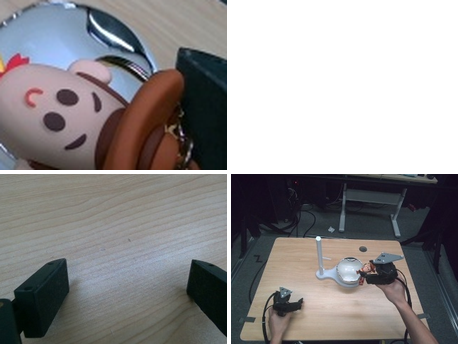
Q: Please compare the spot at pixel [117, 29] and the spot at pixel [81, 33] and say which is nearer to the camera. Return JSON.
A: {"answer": "spot at pixel [117, 29]"}
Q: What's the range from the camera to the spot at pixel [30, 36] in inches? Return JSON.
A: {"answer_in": 11.7}
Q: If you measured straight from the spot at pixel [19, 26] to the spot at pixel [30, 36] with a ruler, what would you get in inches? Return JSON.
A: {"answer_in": 0.7}
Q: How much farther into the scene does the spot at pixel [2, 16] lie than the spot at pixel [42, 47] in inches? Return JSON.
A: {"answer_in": 3.1}
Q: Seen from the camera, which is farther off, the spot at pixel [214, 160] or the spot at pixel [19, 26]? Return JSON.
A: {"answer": "spot at pixel [19, 26]"}
